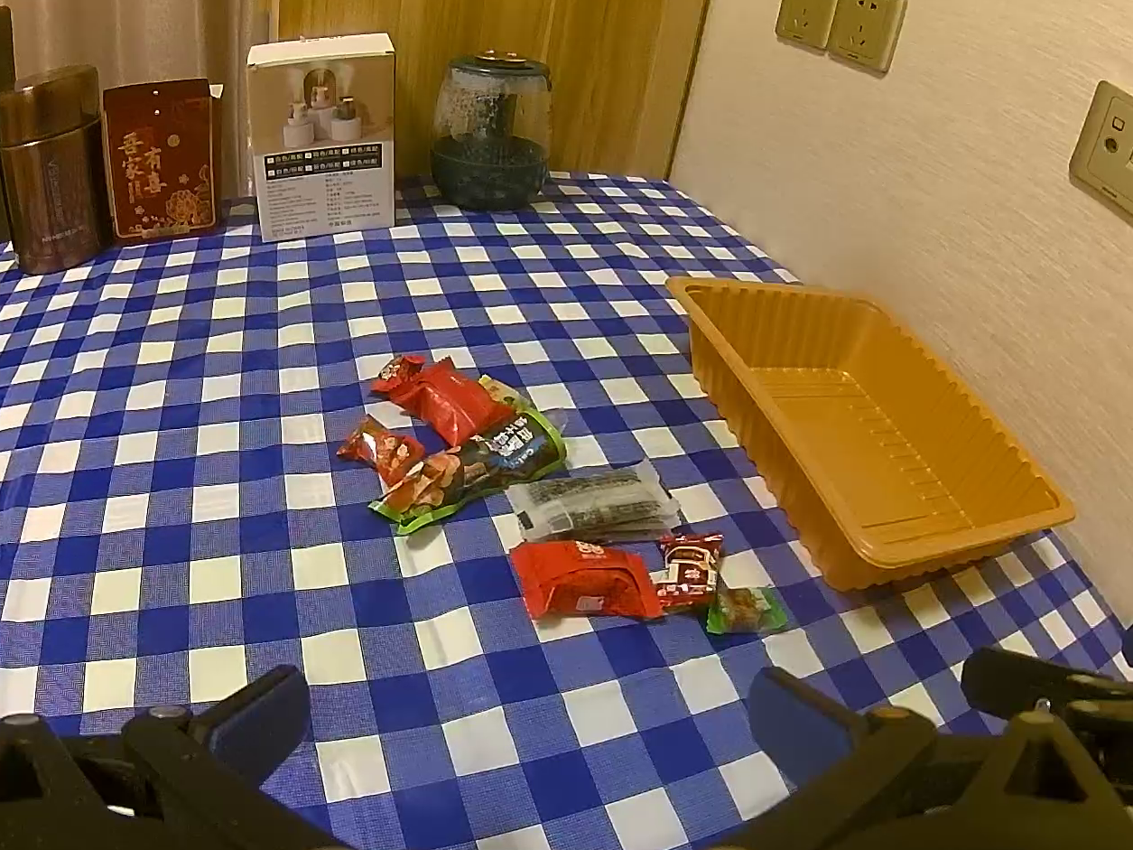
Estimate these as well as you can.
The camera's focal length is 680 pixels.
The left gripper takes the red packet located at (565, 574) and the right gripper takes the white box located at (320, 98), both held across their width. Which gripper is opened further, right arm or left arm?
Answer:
right arm
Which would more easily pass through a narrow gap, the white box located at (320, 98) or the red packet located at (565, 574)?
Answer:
the red packet
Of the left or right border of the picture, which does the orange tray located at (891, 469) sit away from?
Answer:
left
